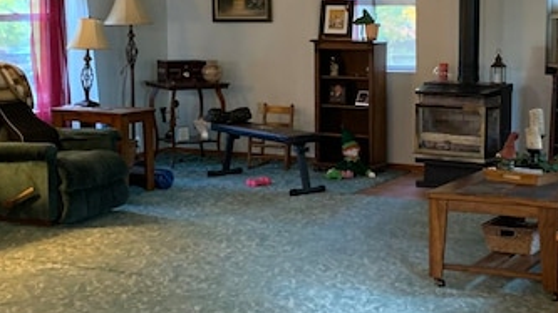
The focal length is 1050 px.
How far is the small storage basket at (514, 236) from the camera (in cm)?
534.0
